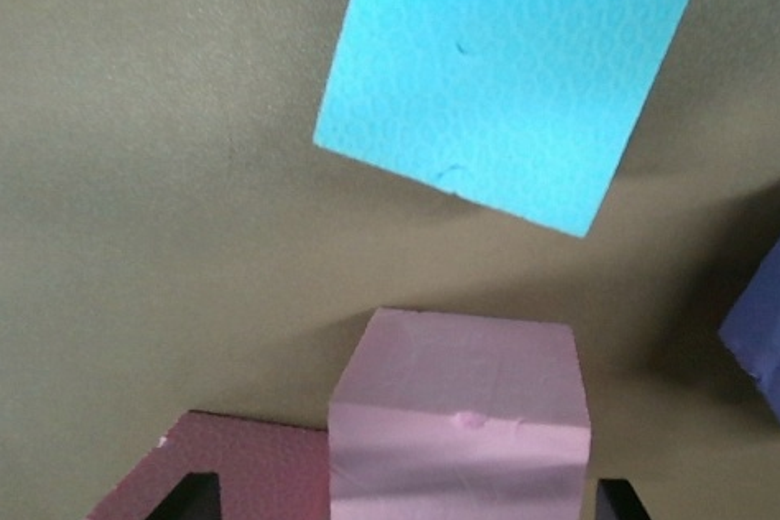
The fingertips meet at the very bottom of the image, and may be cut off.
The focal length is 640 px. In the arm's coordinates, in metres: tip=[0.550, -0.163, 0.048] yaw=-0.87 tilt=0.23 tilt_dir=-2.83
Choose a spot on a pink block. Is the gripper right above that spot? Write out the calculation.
Pink block: pixel (461, 469)
Spot straight below the gripper: (409, 511)
Gap right in the picture ≈ 0.014 m
Gap up in the picture ≈ 0.018 m
Picture right, in the arm's axes = (cos(yaw), sin(yaw)) = (cos(-0.87), sin(-0.87)) = (0.645, -0.764)
Picture up, in the arm's axes = (-sin(yaw), cos(yaw)) = (0.764, 0.645)
Move = gap right × picture right + gap up × picture up = 0.014 × (0.645, -0.764) + 0.018 × (0.764, 0.645) = (0.023, 0.001) m
New position = tip + move = (0.550, -0.163) + (0.023, 0.001) = (0.573, -0.162) m
Length of the move = √(0.023² + 0.001²) = 0.023 m
Lined up (within 0.02 m)? 0.023 ≥ 0.02, so no
